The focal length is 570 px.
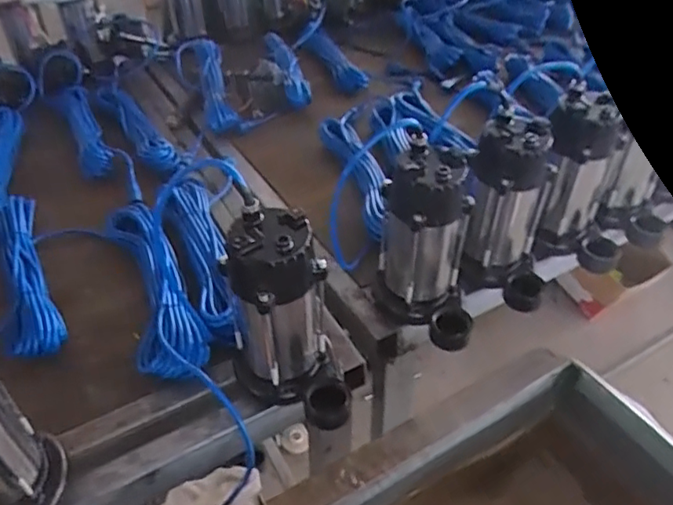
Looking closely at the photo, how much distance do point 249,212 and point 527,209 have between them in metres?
0.394

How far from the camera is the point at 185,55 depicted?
4.231ft

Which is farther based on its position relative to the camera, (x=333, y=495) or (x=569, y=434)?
(x=569, y=434)

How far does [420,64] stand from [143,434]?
1.083 m

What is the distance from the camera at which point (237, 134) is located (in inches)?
45.43

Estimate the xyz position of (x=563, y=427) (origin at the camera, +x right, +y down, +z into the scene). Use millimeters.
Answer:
(294, 227, 740)

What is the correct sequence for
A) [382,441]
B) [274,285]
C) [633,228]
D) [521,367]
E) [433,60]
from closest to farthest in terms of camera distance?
1. [274,285]
2. [382,441]
3. [521,367]
4. [633,228]
5. [433,60]

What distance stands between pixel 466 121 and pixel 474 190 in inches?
22.43

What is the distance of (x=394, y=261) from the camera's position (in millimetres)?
771

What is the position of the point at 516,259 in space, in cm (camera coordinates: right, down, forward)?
(25.6, 1.1, 81.3)

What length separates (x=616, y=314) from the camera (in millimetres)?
1693

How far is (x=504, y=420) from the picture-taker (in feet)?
2.394

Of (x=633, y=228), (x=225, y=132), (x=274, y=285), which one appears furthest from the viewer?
(x=225, y=132)

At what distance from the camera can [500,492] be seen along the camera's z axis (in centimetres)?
74.0

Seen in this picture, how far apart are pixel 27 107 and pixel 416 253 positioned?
90.8cm

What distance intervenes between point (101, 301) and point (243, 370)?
0.809 ft

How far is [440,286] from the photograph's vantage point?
0.763 metres

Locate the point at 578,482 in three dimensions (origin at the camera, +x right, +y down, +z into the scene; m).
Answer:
(0.304, 0.289, 0.719)

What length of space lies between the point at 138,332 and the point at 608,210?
72.4 cm

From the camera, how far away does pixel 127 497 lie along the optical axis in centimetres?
64.6

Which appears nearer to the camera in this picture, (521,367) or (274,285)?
(274,285)

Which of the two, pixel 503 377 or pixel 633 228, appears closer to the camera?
pixel 503 377

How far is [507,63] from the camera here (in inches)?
51.01
